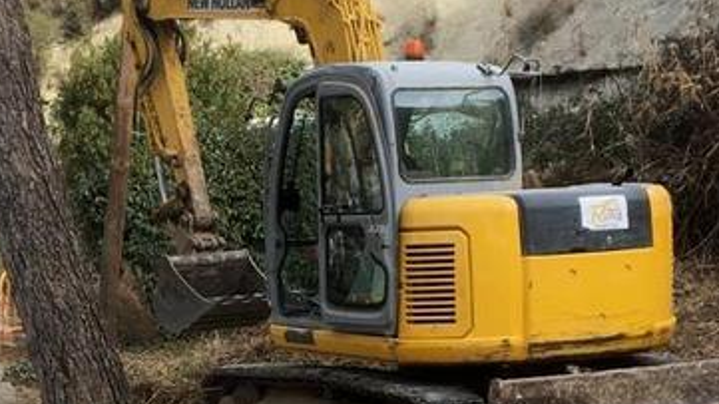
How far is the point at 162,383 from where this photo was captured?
12310 mm

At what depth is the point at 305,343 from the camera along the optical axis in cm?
916

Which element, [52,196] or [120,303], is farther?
[120,303]

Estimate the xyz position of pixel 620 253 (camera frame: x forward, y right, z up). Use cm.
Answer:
(840, 139, -28)

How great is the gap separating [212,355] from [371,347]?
505 cm

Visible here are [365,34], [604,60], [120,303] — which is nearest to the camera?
[365,34]

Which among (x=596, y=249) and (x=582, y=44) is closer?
(x=596, y=249)

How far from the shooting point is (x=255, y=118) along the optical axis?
814 inches

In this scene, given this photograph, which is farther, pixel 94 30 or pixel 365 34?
pixel 94 30

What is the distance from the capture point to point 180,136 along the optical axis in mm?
12129

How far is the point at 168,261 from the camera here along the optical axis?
453 inches

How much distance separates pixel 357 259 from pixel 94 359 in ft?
5.55

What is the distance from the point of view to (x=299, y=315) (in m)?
9.29

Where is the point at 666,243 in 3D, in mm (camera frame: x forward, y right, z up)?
(8625, 1680, -231)

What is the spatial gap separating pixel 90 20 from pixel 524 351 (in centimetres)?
2827

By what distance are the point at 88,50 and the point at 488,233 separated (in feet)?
55.8

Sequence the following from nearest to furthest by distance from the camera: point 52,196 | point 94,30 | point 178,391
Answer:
1. point 52,196
2. point 178,391
3. point 94,30

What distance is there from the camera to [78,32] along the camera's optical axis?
34.9 m

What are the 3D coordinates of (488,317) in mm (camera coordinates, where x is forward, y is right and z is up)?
(8094, 671, -602)

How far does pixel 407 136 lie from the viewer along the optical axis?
8.68 metres

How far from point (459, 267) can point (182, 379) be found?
490cm

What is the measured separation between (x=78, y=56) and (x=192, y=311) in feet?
41.1

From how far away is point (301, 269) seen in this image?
9.39 metres
